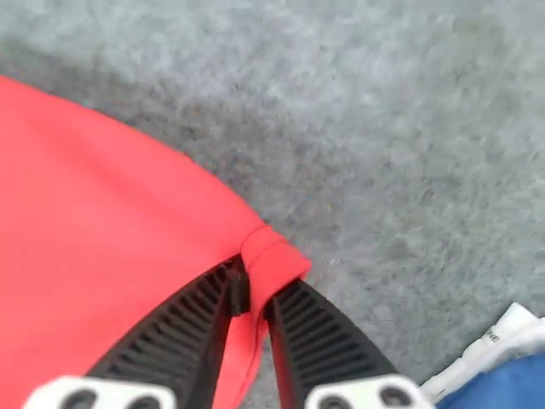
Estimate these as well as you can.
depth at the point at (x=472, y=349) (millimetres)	220
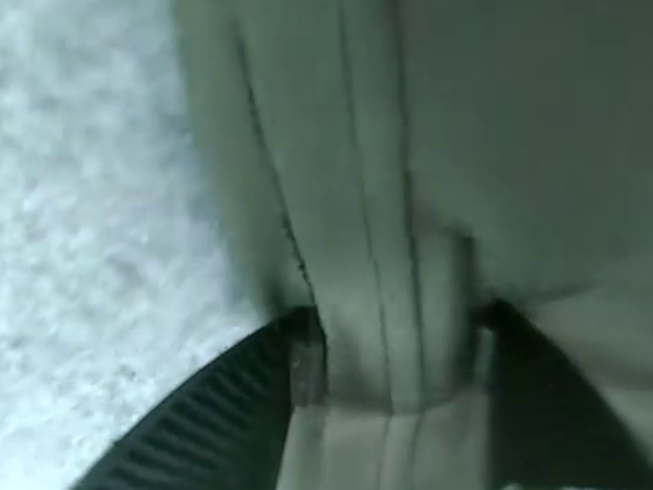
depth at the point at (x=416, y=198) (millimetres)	100
